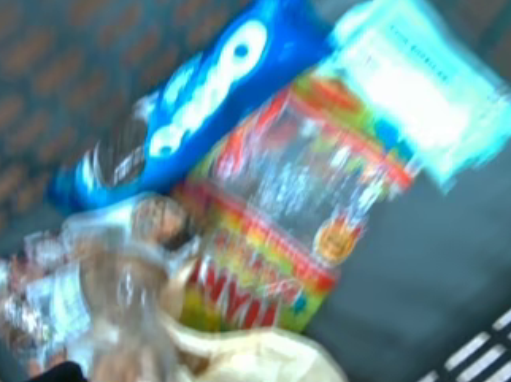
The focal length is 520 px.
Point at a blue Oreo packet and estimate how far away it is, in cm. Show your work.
Location: (270, 43)
Opposite edges: (89, 208), (310, 6)
Span in pixels = √((310 − 89)² + (208 − 6)²) = 299 px
Real span ≈ 17.7 cm
Distance = focal length × real span / span in pixels = 520 × 17.7 / 299 = 30.8 cm
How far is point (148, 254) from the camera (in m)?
0.30
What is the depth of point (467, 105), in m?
0.30
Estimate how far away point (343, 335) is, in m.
0.34
